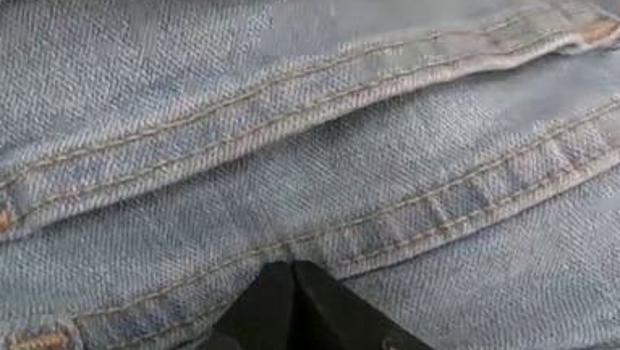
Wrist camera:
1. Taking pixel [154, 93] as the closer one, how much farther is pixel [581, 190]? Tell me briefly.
Depth difference is 1.2 inches.
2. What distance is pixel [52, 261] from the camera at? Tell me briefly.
The camera is 3.5 inches from pixel [52, 261].
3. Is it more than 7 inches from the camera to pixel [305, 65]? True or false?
false
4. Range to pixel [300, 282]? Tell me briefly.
Approximately 3.7 inches.
